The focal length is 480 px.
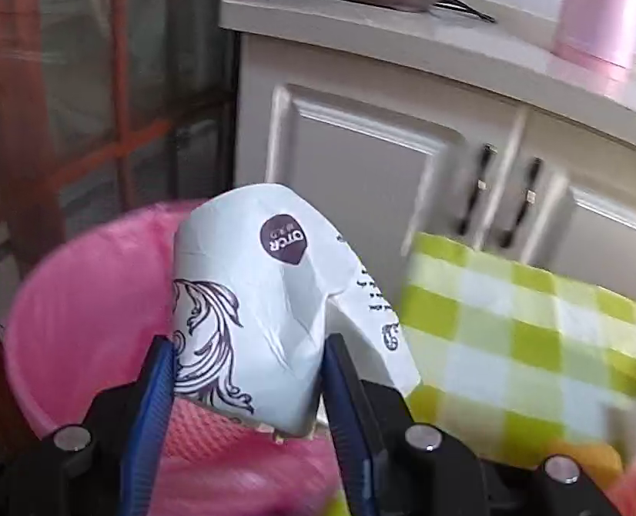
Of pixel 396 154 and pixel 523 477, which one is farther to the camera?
pixel 396 154

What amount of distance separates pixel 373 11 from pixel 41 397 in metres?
0.638

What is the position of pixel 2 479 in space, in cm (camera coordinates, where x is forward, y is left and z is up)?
(6.4, 5.4, -4.1)

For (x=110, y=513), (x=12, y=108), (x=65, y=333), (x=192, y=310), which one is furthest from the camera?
(x=12, y=108)

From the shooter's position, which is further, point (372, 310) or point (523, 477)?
point (372, 310)

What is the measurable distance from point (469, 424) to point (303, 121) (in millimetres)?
444

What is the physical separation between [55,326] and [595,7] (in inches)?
30.32

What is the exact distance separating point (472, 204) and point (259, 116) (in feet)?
1.029

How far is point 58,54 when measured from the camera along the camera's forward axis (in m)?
0.486

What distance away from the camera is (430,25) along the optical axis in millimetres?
586

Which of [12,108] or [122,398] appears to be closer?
[122,398]

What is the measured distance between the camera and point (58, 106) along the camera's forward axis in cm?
52.3

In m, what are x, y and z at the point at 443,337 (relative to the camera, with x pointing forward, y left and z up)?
(0.401, -0.110, -0.070)

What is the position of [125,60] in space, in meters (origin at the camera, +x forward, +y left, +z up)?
(0.594, 0.269, 0.282)

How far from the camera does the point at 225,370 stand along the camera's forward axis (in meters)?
0.110

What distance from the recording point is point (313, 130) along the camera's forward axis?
623 millimetres

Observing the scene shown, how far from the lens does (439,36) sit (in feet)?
1.690

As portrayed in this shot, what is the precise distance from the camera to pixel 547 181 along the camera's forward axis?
533 mm

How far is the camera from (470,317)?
0.428 metres

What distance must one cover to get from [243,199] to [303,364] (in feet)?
0.153

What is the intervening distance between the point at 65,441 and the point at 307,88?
1.905ft

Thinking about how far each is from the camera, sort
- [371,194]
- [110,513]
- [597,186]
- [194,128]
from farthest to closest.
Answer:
[194,128] > [371,194] > [597,186] > [110,513]

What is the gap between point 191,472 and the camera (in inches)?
7.69
